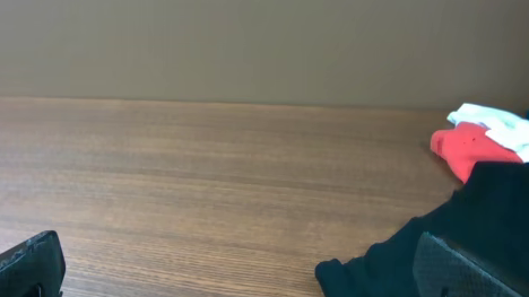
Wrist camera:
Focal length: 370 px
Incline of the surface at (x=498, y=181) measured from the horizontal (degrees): 31°
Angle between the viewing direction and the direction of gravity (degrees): 59°
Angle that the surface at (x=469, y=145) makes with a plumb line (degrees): 59°
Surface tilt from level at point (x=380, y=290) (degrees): 6°
